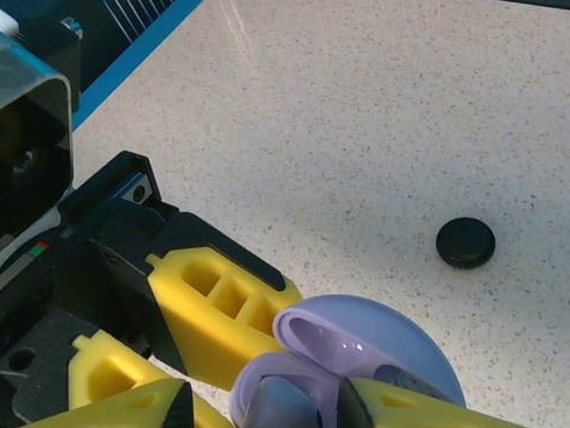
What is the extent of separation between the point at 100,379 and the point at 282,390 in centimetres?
4.4

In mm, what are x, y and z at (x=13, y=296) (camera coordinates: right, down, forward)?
(-70, 21, 112)

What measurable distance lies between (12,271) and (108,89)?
2.274 ft

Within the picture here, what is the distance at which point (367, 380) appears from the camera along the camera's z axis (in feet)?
0.278

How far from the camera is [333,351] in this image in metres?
0.108

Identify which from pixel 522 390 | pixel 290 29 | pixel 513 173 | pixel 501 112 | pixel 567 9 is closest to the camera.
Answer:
pixel 522 390

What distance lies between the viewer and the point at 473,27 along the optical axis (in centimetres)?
57.5

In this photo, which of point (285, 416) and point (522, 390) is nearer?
point (285, 416)

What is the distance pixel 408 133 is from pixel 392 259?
0.156 metres

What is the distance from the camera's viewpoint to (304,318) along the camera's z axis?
0.351 ft

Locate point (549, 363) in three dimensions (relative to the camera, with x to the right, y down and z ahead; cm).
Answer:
(20.5, 11.6, 35.9)

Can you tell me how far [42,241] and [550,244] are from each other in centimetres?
41.4

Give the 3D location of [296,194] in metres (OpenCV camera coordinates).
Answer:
(0.012, -0.022, 0.512)

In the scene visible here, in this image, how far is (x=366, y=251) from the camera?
1.480 feet

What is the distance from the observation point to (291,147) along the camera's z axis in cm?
55.1

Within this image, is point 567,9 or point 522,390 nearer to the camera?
point 522,390

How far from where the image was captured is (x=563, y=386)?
0.348 m

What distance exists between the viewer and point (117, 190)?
0.489 feet

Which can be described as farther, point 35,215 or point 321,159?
point 321,159

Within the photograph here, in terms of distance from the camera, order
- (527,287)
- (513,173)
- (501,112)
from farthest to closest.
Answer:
(501,112)
(513,173)
(527,287)

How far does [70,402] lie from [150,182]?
0.268 feet

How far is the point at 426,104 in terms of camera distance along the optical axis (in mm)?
532

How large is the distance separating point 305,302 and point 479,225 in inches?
13.79
